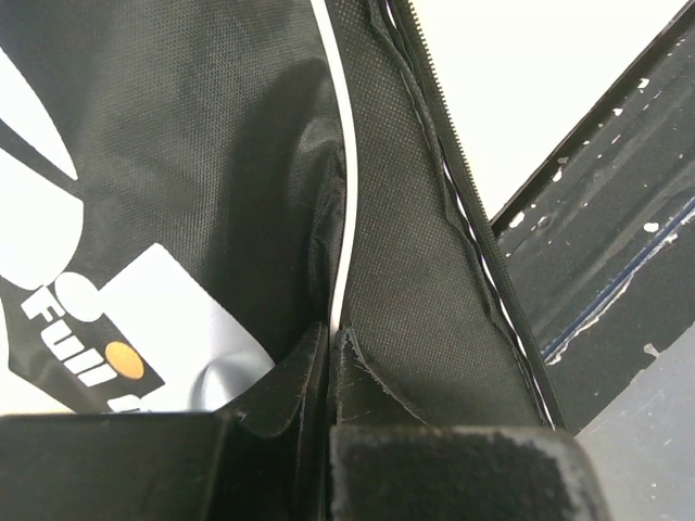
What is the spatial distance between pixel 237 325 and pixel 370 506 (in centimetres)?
14.3

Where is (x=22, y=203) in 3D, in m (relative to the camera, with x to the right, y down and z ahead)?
(-0.113, -0.021, 0.143)

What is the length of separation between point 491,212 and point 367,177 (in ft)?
0.181

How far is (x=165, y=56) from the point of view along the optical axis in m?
0.133

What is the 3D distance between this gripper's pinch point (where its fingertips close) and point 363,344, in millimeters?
36

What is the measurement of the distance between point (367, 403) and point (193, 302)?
101 mm

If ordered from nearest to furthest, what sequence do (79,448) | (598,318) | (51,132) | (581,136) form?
1. (79,448)
2. (51,132)
3. (581,136)
4. (598,318)

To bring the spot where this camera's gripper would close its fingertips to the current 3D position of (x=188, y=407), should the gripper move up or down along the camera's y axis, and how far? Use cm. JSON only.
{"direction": "down", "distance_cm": 3.4}

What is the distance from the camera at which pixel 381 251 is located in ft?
0.560

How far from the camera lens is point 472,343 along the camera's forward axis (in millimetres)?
189

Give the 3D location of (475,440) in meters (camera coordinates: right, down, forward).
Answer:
(0.009, 0.014, 0.033)

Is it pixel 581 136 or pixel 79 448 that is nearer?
pixel 79 448

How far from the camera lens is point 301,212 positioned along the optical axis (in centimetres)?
15.8

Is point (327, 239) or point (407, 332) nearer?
point (327, 239)

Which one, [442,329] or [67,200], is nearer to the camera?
[67,200]

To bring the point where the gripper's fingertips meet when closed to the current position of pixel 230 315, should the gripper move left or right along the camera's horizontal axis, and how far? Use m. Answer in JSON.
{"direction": "left", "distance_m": 0.040}

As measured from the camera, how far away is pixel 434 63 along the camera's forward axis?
15.3 centimetres

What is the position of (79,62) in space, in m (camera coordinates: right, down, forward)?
(-0.086, -0.063, 0.131)

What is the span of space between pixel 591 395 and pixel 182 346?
0.193 m

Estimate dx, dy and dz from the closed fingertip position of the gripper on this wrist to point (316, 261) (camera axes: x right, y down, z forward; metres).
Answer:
(-0.006, -0.026, 0.014)

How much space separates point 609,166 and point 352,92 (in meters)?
0.113

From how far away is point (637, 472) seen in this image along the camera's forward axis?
0.234m

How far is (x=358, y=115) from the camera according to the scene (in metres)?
0.153

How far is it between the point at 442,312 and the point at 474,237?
35 mm

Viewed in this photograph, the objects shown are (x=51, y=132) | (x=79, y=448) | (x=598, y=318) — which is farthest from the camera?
(x=598, y=318)

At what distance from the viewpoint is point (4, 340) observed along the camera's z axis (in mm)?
154

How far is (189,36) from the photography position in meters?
0.132
